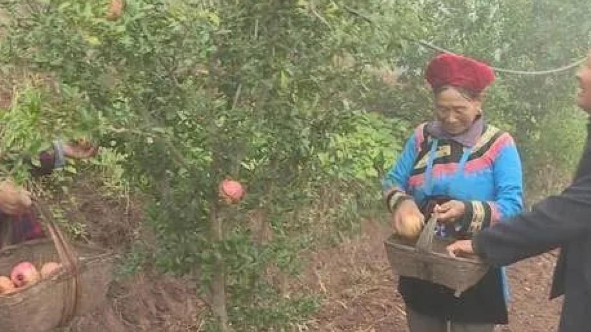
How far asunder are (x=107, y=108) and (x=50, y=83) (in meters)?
0.23

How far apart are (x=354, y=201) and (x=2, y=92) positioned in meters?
2.86

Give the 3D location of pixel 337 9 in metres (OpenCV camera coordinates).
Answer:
(0.14, -0.52, 2.34)

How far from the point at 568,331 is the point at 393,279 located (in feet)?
9.28

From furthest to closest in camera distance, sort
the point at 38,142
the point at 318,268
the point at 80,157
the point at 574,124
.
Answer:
the point at 574,124 → the point at 318,268 → the point at 80,157 → the point at 38,142

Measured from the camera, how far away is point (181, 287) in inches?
168

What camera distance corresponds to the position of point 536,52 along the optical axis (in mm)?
6409

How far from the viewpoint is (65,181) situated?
3.92 m

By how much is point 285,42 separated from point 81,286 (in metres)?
1.07

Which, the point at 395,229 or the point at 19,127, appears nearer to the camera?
the point at 19,127

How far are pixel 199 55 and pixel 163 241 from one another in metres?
0.74

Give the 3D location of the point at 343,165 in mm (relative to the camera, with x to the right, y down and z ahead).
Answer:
(182, -2, 2713)

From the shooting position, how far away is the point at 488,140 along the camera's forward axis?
2.84 meters

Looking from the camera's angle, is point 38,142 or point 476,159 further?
point 476,159

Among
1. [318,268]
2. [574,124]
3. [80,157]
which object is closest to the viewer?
[80,157]

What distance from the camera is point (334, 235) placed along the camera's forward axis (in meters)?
3.09

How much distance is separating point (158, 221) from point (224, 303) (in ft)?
1.50

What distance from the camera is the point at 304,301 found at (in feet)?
9.69

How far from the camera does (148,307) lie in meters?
4.03

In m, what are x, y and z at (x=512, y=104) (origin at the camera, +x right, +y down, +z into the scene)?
(1.89, -0.53, 6.29)

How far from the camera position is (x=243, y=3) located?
2.48 metres

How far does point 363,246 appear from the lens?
5670 millimetres

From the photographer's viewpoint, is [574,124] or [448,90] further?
[574,124]
